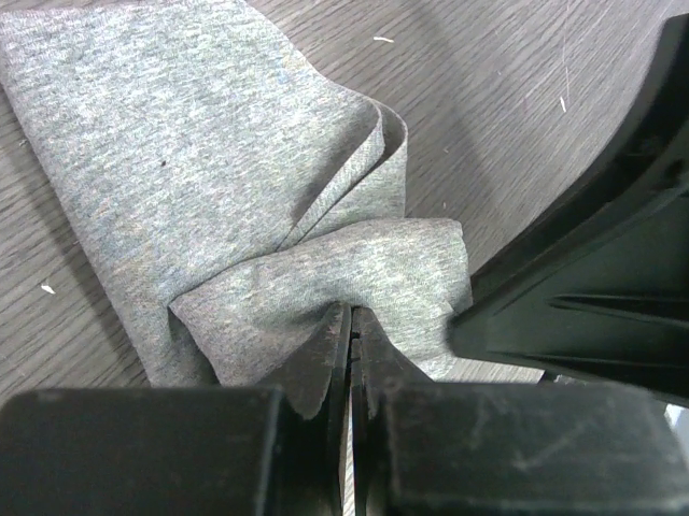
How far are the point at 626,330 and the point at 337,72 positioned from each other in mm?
128

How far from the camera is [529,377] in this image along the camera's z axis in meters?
0.223

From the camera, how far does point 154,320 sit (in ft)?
0.407

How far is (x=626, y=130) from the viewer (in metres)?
0.148

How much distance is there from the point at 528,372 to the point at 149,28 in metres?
0.207

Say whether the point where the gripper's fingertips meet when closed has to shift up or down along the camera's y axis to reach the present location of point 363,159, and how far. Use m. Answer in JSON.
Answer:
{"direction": "up", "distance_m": 0.052}

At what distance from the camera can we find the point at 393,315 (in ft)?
0.487

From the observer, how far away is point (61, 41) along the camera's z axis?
0.114 metres

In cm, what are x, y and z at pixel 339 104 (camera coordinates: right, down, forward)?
(-0.2, -5.3, 16.2)

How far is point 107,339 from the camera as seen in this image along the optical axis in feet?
0.409

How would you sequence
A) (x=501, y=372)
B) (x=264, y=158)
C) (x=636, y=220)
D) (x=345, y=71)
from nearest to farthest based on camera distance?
(x=636, y=220) → (x=264, y=158) → (x=345, y=71) → (x=501, y=372)

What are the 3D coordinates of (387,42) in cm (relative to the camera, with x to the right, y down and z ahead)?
(1.7, -8.5, 18.2)

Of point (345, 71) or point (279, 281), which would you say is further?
point (345, 71)

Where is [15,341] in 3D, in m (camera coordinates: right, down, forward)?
(-0.080, 0.020, 0.114)

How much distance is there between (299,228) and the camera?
5.80 inches

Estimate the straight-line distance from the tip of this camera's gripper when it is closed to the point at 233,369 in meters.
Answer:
0.040

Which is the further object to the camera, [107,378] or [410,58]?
[410,58]

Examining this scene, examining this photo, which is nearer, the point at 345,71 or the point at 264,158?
the point at 264,158

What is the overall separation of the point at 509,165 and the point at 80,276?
0.187m

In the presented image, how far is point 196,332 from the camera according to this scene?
12.6 cm

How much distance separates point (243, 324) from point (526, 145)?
0.174 meters

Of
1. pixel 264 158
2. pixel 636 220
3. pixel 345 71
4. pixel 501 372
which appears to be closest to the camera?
pixel 636 220

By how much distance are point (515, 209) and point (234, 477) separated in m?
0.218

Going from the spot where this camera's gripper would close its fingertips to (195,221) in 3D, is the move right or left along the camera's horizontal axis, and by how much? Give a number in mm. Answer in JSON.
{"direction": "left", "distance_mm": 43}

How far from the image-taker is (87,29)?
117 millimetres

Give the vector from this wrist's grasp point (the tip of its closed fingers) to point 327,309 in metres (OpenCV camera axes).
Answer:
(-0.006, -0.003, -0.008)

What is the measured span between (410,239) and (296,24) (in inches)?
3.31
